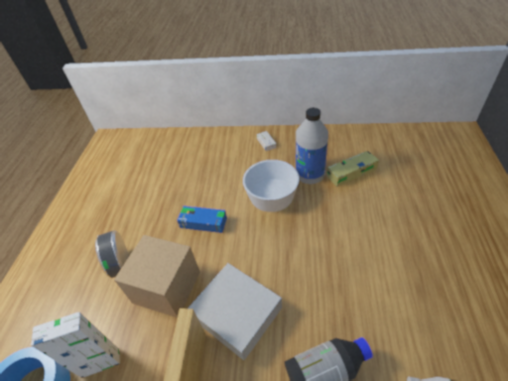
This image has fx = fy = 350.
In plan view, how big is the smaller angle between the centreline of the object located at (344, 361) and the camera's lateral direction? Roughly 21°
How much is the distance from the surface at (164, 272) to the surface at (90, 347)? Roughly 143 mm
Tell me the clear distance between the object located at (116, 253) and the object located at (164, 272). Roughly 27 mm
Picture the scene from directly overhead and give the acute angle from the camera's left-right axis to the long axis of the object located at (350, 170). Roughly 26°
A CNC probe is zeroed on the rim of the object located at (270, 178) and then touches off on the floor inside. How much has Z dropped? Roughly 47 mm
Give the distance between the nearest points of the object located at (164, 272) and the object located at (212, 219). Roughly 83 mm
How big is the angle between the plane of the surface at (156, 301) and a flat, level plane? Roughly 90°
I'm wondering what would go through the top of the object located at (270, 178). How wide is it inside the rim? Roughly 112 mm
